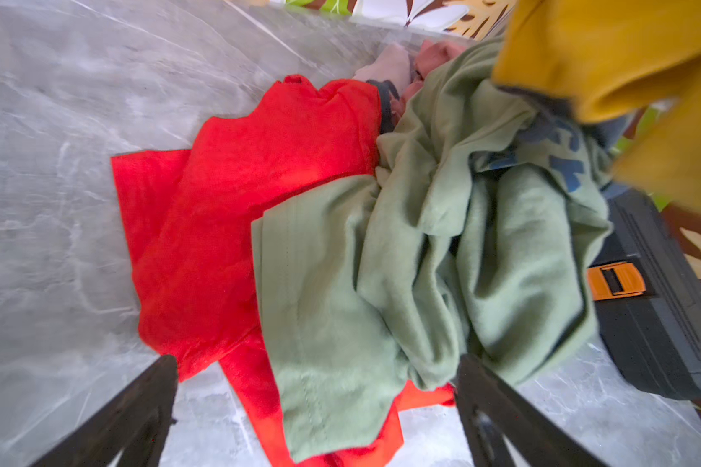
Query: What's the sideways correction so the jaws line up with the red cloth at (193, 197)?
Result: Left: 8.3 centimeters
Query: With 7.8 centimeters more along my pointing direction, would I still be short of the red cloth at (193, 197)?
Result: Yes
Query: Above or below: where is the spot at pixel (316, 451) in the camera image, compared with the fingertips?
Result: Below
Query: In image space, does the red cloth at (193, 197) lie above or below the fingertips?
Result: Above
